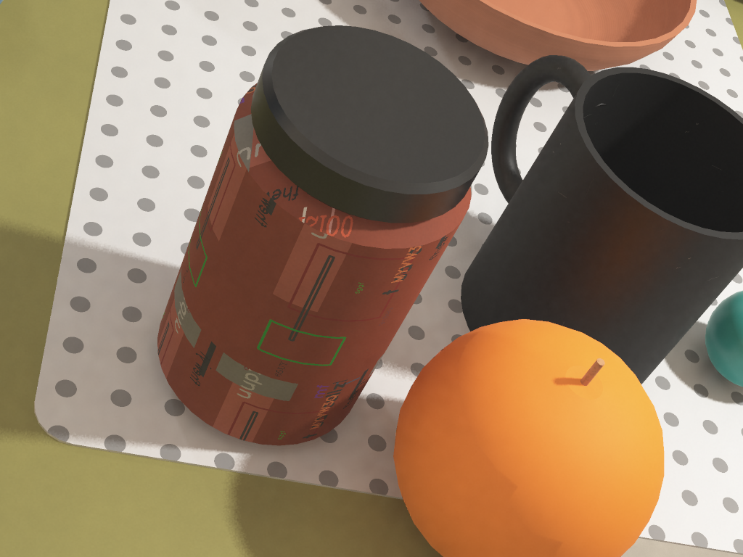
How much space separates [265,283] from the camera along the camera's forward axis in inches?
13.11

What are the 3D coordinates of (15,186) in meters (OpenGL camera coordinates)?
(-0.125, 0.033, -0.426)

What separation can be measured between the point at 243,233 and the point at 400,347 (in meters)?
0.125

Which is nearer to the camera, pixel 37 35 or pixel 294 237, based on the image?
pixel 294 237

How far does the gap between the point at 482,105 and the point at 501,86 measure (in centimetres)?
2.1

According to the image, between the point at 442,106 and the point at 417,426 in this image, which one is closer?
the point at 442,106

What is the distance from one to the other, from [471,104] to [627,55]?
232mm

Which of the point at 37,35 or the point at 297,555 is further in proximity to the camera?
the point at 37,35

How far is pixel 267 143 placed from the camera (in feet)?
1.029

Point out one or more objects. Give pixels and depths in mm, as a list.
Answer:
- jar [318,231]: 314 mm

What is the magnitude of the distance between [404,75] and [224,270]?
7.4cm

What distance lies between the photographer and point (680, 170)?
455 millimetres

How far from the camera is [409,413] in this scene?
363 millimetres

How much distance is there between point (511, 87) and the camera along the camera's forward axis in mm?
466

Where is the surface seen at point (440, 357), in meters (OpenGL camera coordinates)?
(0.021, -0.024, -0.368)

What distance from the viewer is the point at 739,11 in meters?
0.698

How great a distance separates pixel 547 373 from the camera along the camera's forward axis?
34.8 centimetres

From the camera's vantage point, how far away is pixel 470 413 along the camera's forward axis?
34.4cm
